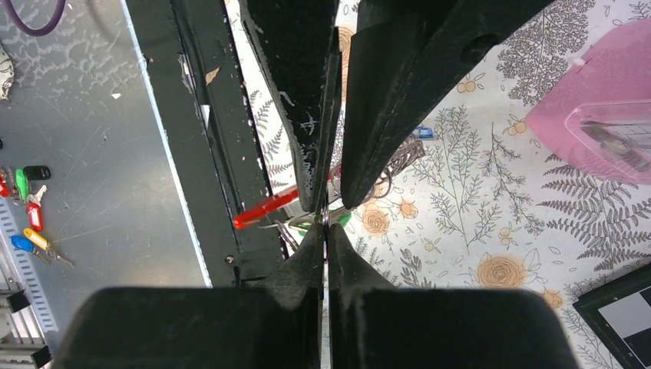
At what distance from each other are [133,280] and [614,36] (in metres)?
0.629

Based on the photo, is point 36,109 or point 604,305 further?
point 36,109

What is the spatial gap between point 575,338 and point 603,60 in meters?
0.276

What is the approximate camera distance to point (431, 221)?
35.6cm

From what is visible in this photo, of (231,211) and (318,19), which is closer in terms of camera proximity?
(318,19)

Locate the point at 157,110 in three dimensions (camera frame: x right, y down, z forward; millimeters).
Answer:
(-213, -97, 411)

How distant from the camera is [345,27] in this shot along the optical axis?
1.091 feet

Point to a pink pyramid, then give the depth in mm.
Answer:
(590,114), 233 mm

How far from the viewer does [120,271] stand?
1.632ft

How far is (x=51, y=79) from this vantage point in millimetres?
446

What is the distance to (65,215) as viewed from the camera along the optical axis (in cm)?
50.0

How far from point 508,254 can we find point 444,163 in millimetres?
117

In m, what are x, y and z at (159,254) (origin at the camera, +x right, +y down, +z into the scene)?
(-0.240, 0.093, 0.467)

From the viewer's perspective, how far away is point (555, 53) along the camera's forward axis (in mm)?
291

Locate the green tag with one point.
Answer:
(345,219)

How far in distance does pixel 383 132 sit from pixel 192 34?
36.4cm

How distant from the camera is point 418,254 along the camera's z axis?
0.368 meters

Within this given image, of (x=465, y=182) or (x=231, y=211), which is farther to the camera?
(x=231, y=211)

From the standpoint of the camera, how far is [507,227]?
0.336 m
